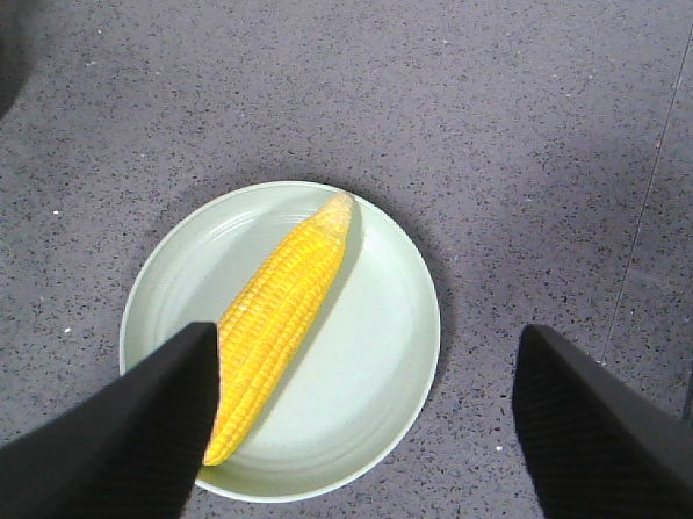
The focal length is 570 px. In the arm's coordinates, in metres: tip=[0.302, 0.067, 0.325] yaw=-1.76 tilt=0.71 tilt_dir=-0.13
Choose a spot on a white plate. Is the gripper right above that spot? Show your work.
White plate: pixel (352, 391)
Where the gripper would land: (379, 407)
Gap right in the image ~ -0.016 m
Gap up in the image ~ 0.009 m
Image right, in the arm's axes = (cos(yaw), sin(yaw)) = (cos(-1.76), sin(-1.76)) = (-0.188, -0.982)
Image up, in the arm's axes = (-sin(yaw), cos(yaw)) = (0.982, -0.188)
Move = gap right * image right + gap up * image up = -0.016 * (-0.188, -0.982) + 0.009 * (0.982, -0.188) = (0.012, 0.014) m
Goal = tip + move = (0.302, 0.067) + (0.012, 0.014) = (0.314, 0.081) m
Length of the move = sqrt(0.012**2 + 0.014**2) = 0.018 m
Lined up (within 0.02 m)? 0.018 < 0.02, so yes
